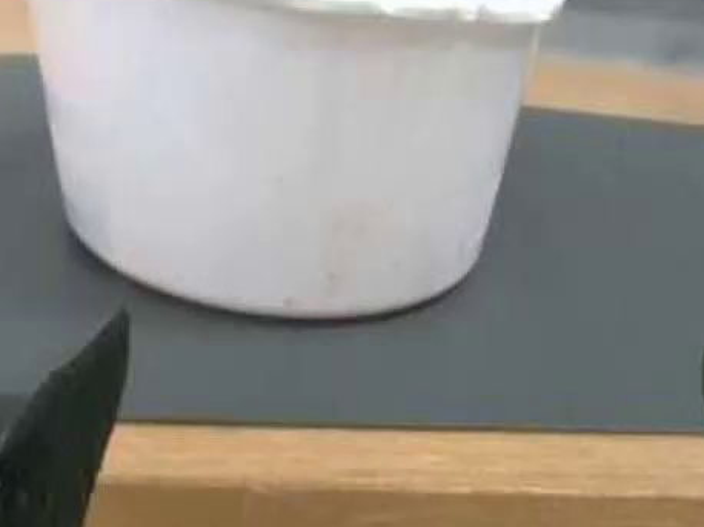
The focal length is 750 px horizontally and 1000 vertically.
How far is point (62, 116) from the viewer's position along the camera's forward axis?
291 mm

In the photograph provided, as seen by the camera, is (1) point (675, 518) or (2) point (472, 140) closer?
(1) point (675, 518)

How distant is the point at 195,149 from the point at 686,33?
339.1 centimetres

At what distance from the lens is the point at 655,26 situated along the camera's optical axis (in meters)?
3.218

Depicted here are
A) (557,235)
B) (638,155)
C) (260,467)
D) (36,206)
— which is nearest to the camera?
(260,467)

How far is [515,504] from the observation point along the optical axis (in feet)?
0.807

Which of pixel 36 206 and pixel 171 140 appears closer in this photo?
pixel 171 140

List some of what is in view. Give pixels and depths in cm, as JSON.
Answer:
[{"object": "bowl", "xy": [280, 126], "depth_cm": 26.1}]

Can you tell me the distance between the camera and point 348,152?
0.888ft

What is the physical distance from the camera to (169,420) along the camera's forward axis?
244mm

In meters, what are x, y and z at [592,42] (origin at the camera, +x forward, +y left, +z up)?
(3.210, -1.008, 0.690)

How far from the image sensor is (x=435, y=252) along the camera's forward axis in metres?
0.309

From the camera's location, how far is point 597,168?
0.528m

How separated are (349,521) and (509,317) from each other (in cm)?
12.2

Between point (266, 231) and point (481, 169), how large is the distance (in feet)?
0.295

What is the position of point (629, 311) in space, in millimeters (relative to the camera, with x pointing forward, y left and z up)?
(346, -128, -17)

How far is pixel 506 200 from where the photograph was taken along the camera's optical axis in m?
0.444

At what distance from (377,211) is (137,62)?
0.093 m
